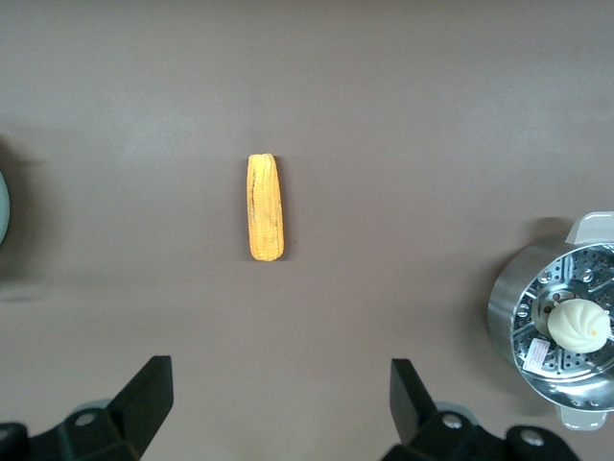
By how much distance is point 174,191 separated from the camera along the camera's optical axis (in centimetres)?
56.9

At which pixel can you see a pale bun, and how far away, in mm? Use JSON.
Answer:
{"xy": [573, 324], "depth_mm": 530}

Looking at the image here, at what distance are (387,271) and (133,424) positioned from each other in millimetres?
489

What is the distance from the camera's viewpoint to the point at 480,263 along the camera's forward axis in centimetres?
56.4

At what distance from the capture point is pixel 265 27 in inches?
20.85

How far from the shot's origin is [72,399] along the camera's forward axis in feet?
2.052

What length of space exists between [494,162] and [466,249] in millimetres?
134

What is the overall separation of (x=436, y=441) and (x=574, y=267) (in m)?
0.590

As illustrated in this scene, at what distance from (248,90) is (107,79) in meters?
0.213

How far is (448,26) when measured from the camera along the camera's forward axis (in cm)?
51.9

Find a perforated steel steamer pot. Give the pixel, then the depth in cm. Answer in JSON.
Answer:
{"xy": [508, 318], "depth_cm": 50.1}

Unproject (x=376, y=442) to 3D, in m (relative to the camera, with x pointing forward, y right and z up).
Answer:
(0.614, 0.112, -0.350)

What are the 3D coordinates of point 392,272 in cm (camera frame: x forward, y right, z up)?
(57.3, 12.9, -6.2)

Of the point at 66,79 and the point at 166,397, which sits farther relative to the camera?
the point at 66,79

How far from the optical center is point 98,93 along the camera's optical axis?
0.552m

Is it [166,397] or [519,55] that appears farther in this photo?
[519,55]

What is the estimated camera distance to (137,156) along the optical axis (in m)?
0.563

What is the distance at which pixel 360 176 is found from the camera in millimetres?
554
